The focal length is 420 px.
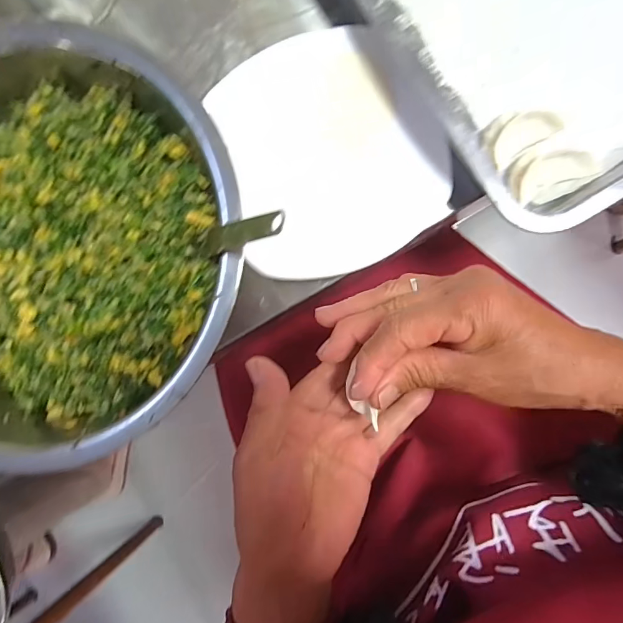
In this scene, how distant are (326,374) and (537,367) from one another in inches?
4.73

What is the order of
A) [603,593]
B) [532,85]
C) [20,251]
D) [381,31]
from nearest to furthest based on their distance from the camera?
[603,593]
[20,251]
[381,31]
[532,85]

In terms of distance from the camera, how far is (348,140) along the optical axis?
0.320 metres

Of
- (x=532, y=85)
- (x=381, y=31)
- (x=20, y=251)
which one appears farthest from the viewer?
(x=532, y=85)

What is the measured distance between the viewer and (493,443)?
32.2 cm

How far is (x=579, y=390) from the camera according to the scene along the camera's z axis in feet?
0.672

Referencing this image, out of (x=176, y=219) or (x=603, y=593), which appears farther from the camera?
(x=176, y=219)

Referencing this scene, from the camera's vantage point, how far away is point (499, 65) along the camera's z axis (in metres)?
0.322

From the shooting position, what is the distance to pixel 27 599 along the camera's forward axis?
0.951 meters

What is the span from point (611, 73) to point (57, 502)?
94.8 centimetres

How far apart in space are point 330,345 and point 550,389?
0.385 ft

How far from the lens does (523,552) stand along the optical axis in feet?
0.835

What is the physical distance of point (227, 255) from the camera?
0.260 metres

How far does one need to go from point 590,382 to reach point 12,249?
0.326 metres

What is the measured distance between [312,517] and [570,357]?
0.535 ft

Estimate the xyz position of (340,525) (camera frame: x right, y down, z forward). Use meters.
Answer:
(0.017, 0.125, 0.249)

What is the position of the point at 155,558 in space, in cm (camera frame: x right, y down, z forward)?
(-37.9, 60.2, 105.7)

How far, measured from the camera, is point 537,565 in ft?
0.816

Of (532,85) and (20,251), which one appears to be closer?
(20,251)

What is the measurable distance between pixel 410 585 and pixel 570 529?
11.2 cm

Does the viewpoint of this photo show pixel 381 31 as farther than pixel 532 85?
No

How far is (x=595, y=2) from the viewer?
0.311 meters

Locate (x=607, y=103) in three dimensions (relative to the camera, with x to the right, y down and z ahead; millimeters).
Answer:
(222, -156, 309)
